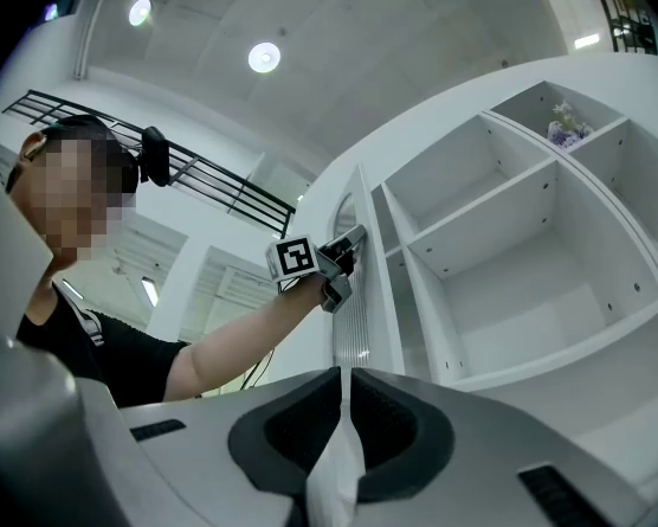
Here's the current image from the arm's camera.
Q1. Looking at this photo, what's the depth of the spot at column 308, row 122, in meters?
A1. 3.983

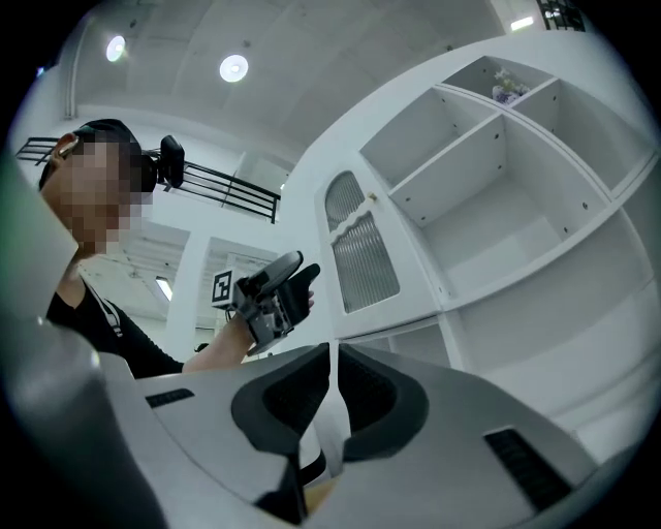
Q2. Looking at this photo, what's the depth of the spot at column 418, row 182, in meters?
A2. 0.375

